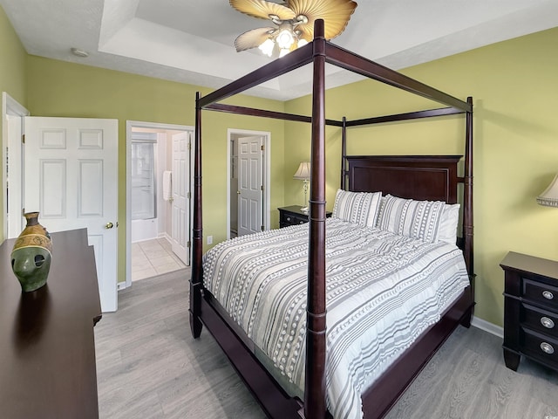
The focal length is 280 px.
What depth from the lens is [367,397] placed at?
4.43 feet

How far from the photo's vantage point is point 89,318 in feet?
3.47

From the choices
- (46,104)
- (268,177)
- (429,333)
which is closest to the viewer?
(429,333)

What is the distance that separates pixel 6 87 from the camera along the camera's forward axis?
2098mm

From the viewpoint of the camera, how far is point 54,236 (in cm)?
218

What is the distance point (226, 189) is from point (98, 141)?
1.80 m

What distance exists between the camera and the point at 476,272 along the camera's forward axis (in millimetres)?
2719

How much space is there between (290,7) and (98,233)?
2676 mm

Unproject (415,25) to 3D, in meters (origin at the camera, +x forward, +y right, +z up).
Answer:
(2.52, 1.21, 1.62)

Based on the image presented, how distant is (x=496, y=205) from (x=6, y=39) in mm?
4130

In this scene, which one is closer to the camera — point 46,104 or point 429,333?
point 429,333

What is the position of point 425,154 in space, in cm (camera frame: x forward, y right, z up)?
(300, 154, 57)

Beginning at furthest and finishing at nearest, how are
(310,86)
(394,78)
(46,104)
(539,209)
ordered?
(310,86), (46,104), (539,209), (394,78)

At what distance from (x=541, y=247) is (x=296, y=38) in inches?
101

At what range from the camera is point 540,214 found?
2.31 m

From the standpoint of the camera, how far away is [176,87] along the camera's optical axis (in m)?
3.65

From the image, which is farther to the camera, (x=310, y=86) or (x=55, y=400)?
(x=310, y=86)

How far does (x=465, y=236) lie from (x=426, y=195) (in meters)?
0.53

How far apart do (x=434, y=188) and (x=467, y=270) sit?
0.82 m

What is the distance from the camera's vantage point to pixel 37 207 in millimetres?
2682

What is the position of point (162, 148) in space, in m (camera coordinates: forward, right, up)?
(5.51, -2.25, 1.17)

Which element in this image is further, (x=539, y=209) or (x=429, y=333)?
(x=539, y=209)

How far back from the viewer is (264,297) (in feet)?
5.44
